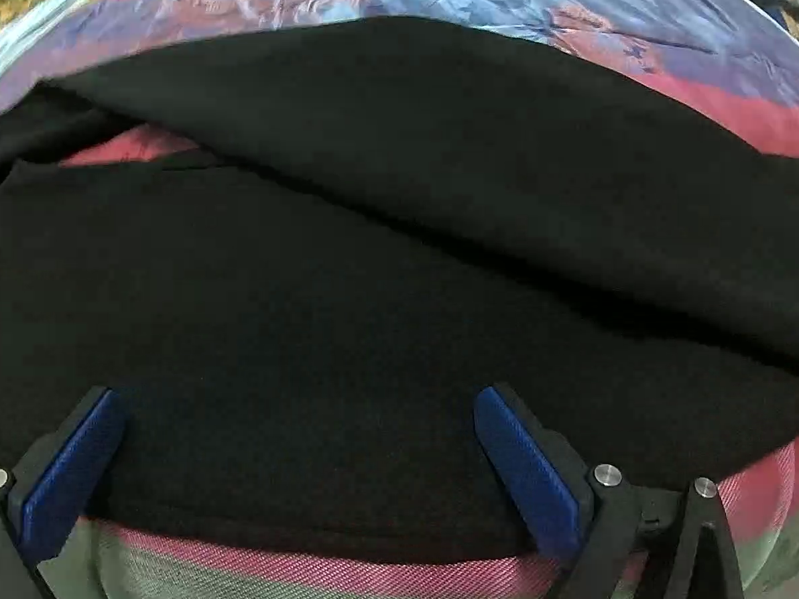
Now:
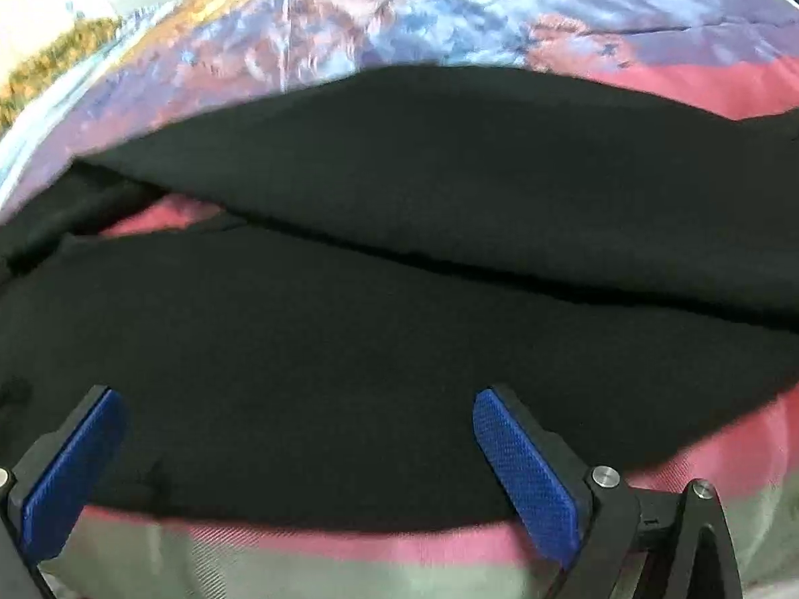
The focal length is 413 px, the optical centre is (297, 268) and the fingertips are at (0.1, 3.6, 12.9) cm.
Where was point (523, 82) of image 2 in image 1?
[555, 60]
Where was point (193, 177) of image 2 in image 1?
[171, 109]
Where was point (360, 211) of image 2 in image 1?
[361, 167]
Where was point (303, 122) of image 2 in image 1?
[303, 62]
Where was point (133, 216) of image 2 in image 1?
[94, 146]
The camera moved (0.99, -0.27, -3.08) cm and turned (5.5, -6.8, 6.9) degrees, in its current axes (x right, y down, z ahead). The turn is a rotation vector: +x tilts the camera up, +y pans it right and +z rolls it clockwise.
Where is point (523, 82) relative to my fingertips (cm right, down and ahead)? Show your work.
Same point in image 1: (555, 60)
Lens distortion: too large to triangulate
Depth by eye: about 18.2 cm
Right of the camera: about 12.2 cm
Down from the camera: about -10.0 cm
From the fingertips = (right, down, depth) - fingertips = (12.2, -10.0, 18.2) - (0.1, 3.6, 12.9) = (12.1, -13.6, 5.3) cm
Would the fingertips close on that exact spot? no
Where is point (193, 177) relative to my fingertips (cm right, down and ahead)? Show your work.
Same point in image 1: (171, 109)
Lens distortion: too large to triangulate
Depth by eye: about 26.0 cm
Right of the camera: about -6.8 cm
Down from the camera: about -6.0 cm
From the fingertips = (right, down, depth) - fingertips = (-6.8, -6.0, 26.0) - (0.1, 3.6, 12.9) = (-6.9, -9.6, 13.1) cm
Would the fingertips close on that exact spot? no
